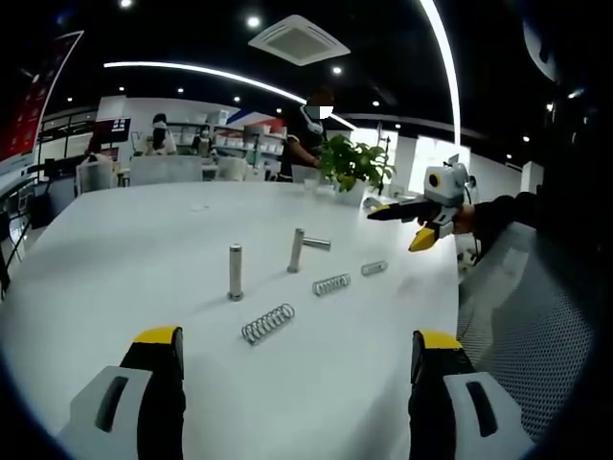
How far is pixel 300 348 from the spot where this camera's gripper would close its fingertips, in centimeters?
4.7

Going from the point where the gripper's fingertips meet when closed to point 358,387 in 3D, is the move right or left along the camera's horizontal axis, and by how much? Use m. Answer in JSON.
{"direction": "right", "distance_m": 0.037}

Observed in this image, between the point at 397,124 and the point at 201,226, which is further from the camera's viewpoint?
the point at 397,124

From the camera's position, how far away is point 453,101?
1.901 meters

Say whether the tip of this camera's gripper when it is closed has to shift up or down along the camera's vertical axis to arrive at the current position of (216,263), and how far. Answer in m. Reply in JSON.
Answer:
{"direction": "up", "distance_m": 0.025}

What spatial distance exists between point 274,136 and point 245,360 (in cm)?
513.0

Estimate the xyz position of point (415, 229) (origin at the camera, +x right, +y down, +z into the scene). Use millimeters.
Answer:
(419, -33, 686)

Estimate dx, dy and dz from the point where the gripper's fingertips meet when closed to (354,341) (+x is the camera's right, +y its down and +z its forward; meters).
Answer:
(0.042, 0.035, 0.048)

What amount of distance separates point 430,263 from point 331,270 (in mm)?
252

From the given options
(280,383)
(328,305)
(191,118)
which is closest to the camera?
(280,383)

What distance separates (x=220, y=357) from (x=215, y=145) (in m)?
4.656

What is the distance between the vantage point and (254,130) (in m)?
4.188

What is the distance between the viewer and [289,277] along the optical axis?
25.5 cm

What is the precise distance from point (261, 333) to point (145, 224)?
1.158 feet

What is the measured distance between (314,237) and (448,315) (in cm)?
29.2

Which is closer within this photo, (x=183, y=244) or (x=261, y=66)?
(x=183, y=244)

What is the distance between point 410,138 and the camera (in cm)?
401.2

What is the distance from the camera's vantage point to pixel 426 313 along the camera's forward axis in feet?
0.688

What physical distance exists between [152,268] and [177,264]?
3.6cm

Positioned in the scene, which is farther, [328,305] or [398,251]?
[398,251]

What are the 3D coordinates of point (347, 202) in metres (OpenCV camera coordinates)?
(0.202, -0.166, 0.930)

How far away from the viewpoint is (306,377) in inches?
4.83

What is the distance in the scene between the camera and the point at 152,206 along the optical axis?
450 millimetres

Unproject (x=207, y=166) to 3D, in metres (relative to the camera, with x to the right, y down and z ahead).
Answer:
(-1.574, -1.170, 2.903)

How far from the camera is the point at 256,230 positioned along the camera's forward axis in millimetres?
400

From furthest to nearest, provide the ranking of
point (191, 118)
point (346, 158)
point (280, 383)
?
1. point (191, 118)
2. point (346, 158)
3. point (280, 383)

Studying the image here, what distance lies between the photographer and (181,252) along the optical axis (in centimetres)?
25.8
